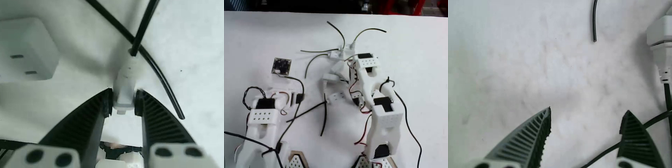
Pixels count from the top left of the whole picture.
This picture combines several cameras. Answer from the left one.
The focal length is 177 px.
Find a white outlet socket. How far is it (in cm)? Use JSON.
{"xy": [23, 49], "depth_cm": 8.1}
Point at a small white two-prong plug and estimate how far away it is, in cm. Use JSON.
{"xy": [124, 85], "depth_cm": 11.5}
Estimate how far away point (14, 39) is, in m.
0.079
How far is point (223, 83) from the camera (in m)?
0.122
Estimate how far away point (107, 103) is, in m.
0.120
